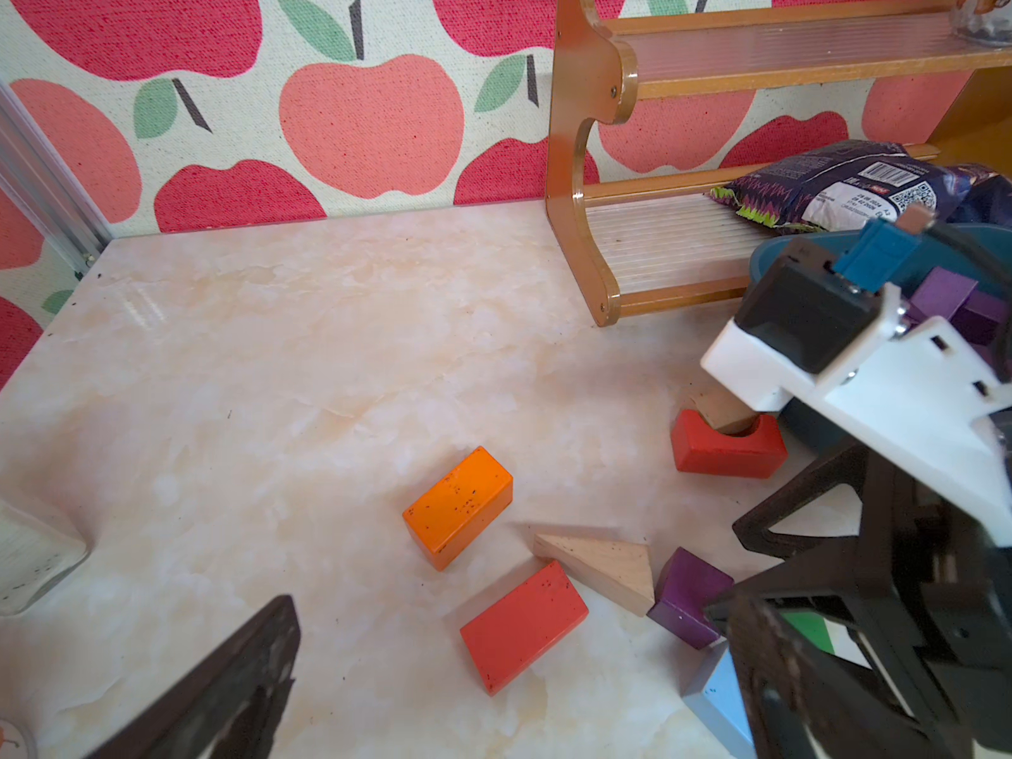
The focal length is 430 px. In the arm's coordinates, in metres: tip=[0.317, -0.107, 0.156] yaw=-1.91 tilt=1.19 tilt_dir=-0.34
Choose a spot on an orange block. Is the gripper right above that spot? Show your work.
Orange block: at (467, 499)
Going straight down, the gripper lands at: (509, 697)
Offset right in the image ≈ -0.023 m
Offset up in the image ≈ 0.082 m
Image right, in the arm's axes = (cos(yaw), sin(yaw)) = (cos(-1.91), sin(-1.91)) = (-0.333, -0.943)
Image up, in the arm's axes = (-sin(yaw), cos(yaw)) = (0.943, -0.333)
Move = offset right × image right + offset up × image up = -0.023 × (-0.333, -0.943) + 0.082 × (0.943, -0.333) = (0.085, -0.006) m
Target = tip + move = (0.317, -0.107) + (0.085, -0.006) = (0.402, -0.113) m
Distance to move = √(0.085² + (-0.006)²) = 0.085 m
Lined up (within 0.02 m)? 0.085 ≥ 0.02, so no
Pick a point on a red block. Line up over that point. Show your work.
Red block: at (707, 451)
Going straight down, the gripper lands at: (509, 697)
Offset right in the image ≈ 0.121 m
Offset up in the image ≈ 0.111 m
Image right, in the arm's axes = (cos(yaw), sin(yaw)) = (cos(-1.91), sin(-1.91)) = (-0.333, -0.943)
Image up, in the arm's axes = (-sin(yaw), cos(yaw)) = (0.943, -0.333)
Move = offset right × image right + offset up × image up = 0.121 × (-0.333, -0.943) + 0.111 × (0.943, -0.333) = (0.064, -0.151) m
Target = tip + move = (0.317, -0.107) + (0.064, -0.151) = (0.381, -0.258) m
Distance to move = √(0.064² + (-0.151)²) = 0.164 m
Lined up before the move (within 0.02 m)? 0.164 ≥ 0.02, so no
